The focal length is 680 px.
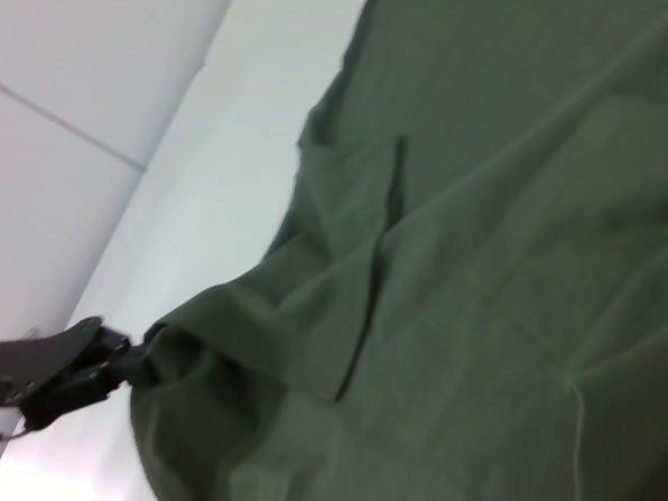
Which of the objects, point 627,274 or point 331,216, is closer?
point 627,274

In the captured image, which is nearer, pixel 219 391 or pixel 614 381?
pixel 614 381

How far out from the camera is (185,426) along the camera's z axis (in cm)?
42.6

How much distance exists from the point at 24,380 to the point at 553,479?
0.36 meters

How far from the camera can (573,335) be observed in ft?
0.89

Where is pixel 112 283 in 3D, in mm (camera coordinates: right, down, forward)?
(-251, 37, 780)

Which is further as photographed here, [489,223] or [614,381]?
[489,223]

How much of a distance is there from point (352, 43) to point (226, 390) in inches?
11.69

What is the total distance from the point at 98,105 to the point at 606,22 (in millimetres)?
690

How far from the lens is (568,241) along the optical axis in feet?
0.97

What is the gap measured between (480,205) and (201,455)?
229mm

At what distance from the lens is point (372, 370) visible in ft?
1.19

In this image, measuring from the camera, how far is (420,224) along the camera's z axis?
0.38 meters

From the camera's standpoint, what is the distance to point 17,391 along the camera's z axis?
460 millimetres

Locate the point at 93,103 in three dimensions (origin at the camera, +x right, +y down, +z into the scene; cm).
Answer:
(-30.3, -18.6, 87.1)

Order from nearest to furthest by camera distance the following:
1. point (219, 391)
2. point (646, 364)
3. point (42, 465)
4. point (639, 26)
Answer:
point (646, 364) < point (639, 26) < point (219, 391) < point (42, 465)

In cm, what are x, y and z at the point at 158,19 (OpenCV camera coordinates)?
(-23.2, -30.6, 91.3)

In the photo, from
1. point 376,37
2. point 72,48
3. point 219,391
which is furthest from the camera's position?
point 72,48

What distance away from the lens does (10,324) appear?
2.708ft

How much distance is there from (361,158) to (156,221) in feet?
1.21

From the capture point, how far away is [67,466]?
0.63 metres

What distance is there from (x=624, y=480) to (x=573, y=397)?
0.04m

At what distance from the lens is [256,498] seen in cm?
38.6
